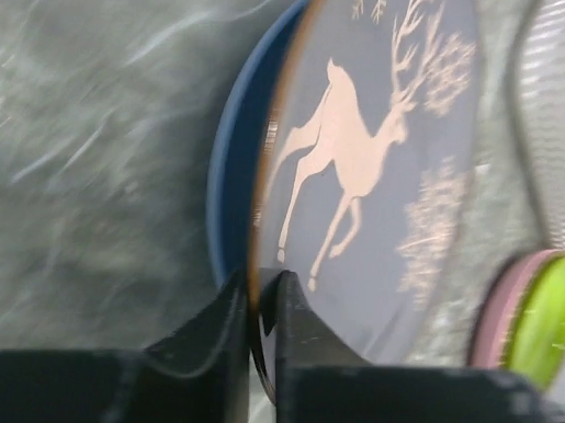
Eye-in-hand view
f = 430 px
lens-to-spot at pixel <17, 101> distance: 136 millimeters
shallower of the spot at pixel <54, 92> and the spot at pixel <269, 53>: the spot at pixel <54, 92>
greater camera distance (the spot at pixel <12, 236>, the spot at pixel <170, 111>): the spot at pixel <170, 111>
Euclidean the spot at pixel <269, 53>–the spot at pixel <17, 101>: 92 millimeters
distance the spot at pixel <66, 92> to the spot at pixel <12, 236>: 51 millimeters
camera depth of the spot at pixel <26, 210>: 142 millimeters
